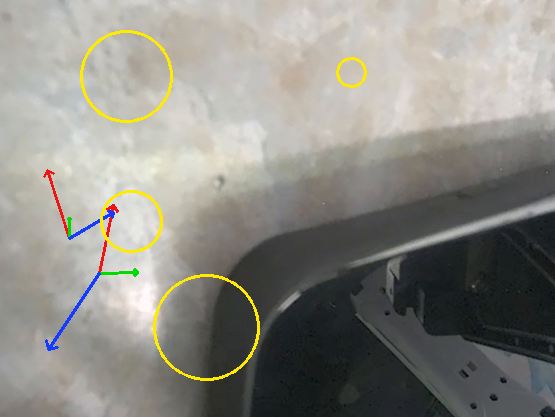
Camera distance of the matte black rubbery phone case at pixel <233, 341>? 3.2 inches
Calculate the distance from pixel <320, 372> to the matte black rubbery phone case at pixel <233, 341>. 0.6 inches
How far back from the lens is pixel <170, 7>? 2.7 inches
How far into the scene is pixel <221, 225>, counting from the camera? 3.3 inches
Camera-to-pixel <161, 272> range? 3.1 inches
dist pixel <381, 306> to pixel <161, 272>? 1.4 inches
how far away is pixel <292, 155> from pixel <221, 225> 0.6 inches
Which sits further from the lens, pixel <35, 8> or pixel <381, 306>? pixel <381, 306>
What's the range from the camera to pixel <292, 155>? 3.4 inches
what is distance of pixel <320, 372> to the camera 3.5 inches
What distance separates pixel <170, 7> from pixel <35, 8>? 0.6 inches
